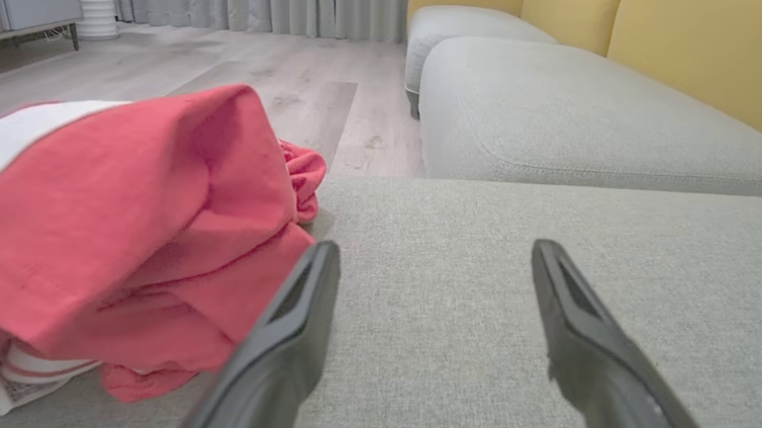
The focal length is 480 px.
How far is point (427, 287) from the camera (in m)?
0.296
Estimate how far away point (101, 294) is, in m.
0.148
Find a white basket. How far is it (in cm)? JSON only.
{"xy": [98, 28], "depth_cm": 278.4}
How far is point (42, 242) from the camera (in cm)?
15.0
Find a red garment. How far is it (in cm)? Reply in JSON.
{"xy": [106, 240], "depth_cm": 15.3}
